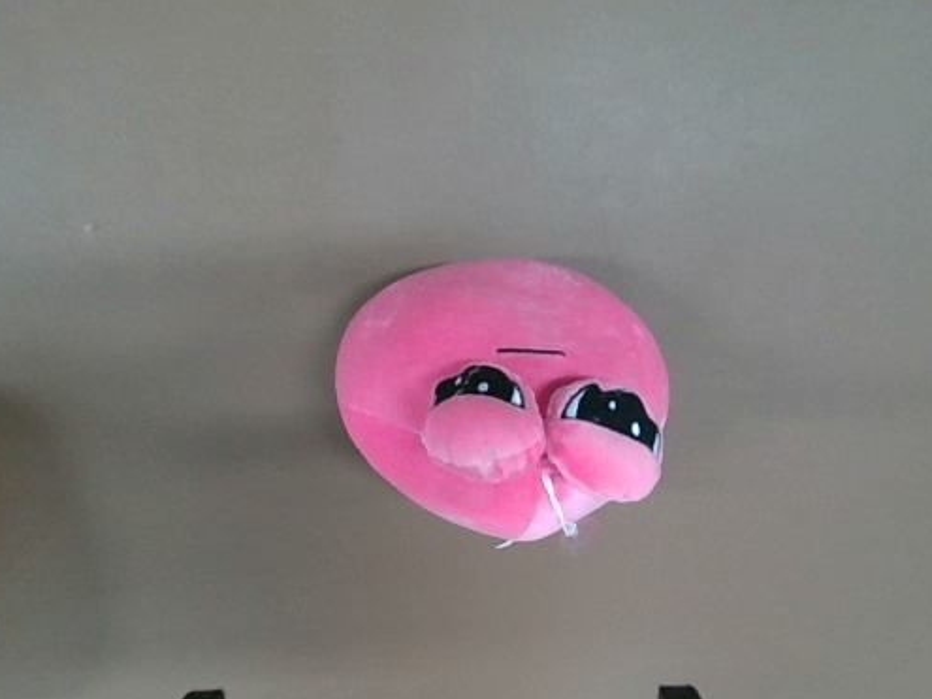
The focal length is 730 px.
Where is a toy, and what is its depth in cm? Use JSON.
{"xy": [501, 385], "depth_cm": 31.4}
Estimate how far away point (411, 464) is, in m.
0.37
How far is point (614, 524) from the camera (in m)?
0.52
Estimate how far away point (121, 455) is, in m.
0.50
